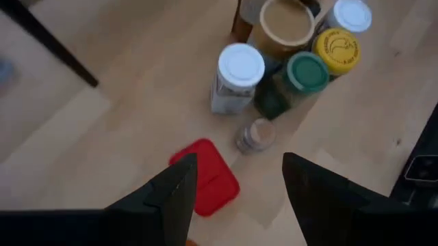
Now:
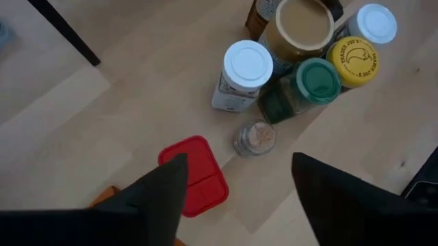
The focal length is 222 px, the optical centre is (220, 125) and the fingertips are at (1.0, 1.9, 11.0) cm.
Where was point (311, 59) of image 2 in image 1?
[299, 53]
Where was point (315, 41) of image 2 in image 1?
[299, 36]
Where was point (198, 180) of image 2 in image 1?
[209, 179]
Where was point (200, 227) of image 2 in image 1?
[215, 227]
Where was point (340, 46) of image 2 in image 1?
[323, 38]
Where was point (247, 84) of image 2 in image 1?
[243, 83]
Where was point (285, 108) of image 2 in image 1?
[280, 103]
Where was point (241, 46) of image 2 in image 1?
[233, 49]
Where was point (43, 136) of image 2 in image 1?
[51, 160]
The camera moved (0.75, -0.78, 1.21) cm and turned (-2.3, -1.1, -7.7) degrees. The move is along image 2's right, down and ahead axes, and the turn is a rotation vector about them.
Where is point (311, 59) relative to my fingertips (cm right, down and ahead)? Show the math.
Same point in image 1: (299, 53)
Lens distortion: small
Without the rotation = (299, 53) rotated by (2.3, 1.1, 7.7) degrees = (315, 54)
Shift in y = 54 - 59 = -5 px, too small to triangulate
Depth ≈ 20.3 cm
Right of the camera = (x - centre x) * depth / focal length = (311 - 220) * 20.3 / 222 = 8.3 cm
Down from the camera = (y - centre y) * depth / focal length = (59 - 125) * 20.3 / 222 = -6.0 cm
Offset = (right, down, depth) - fingertips = (8.3, -6.0, 20.3) - (1.0, 1.9, 11.0) = (7.3, -7.9, 9.3) cm
Between the fingers? no
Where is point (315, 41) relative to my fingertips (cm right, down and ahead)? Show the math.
Same point in image 1: (299, 36)
Lens distortion: small
Without the rotation = (299, 36) rotated by (2.3, 1.1, 7.7) degrees = (317, 37)
Shift in y = 37 - 41 = -4 px, too small to triangulate
Depth ≈ 20.5 cm
Right of the camera = (x - centre x) * depth / focal length = (315 - 220) * 20.5 / 222 = 8.8 cm
Down from the camera = (y - centre y) * depth / focal length = (41 - 125) * 20.5 / 222 = -7.8 cm
Offset = (right, down, depth) - fingertips = (8.8, -7.8, 20.5) - (1.0, 1.9, 11.0) = (7.8, -9.7, 9.5) cm
Between the fingers? no
